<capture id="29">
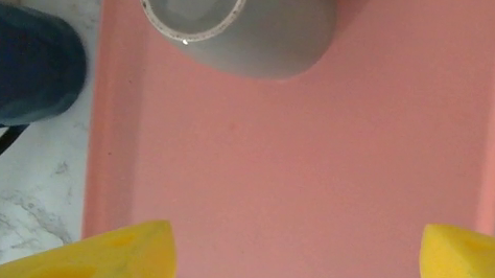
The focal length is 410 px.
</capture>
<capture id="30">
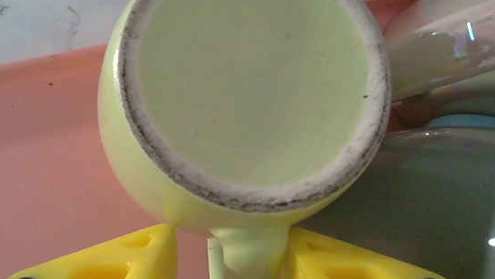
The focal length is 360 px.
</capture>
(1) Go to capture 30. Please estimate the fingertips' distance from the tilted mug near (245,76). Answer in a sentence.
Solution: The separation between the fingertips and the tilted mug near (245,76) measures 1.9 inches.
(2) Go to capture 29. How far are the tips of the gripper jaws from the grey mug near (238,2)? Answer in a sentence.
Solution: Distance from the claw tips to the grey mug near (238,2) is estimated at 3.9 inches.
